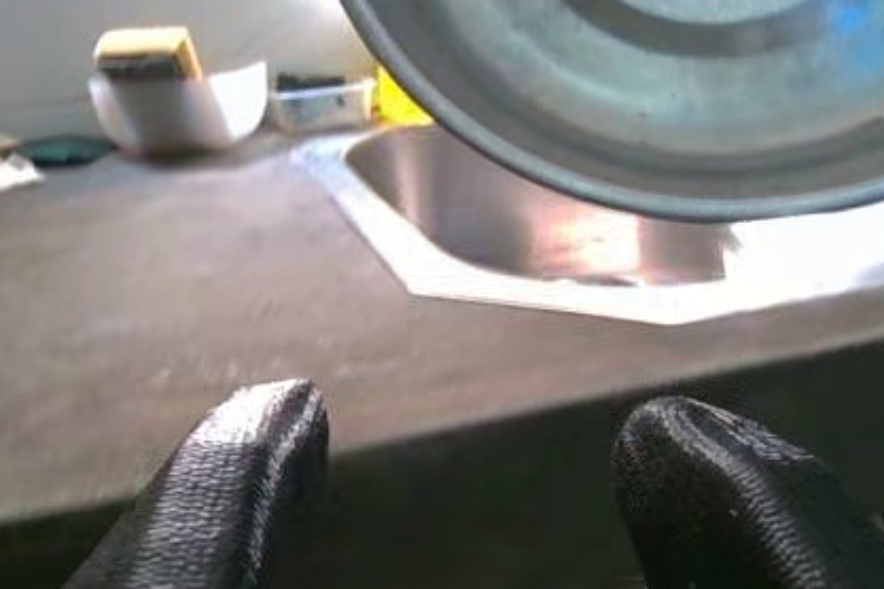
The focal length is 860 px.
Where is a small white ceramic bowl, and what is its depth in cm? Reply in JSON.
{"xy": [149, 115], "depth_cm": 59.5}
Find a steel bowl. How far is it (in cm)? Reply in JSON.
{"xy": [687, 26], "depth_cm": 16.7}
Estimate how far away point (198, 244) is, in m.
0.38
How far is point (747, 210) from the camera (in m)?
0.14
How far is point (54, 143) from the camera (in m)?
0.62
